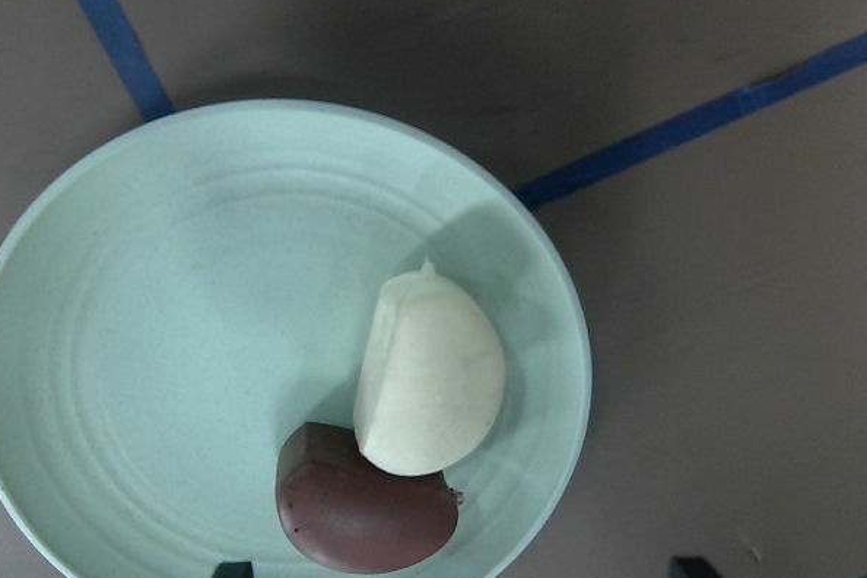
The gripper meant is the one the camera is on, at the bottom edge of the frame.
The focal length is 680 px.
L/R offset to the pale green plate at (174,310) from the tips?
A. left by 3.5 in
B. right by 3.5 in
A
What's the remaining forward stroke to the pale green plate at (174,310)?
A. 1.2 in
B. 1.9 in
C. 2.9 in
C
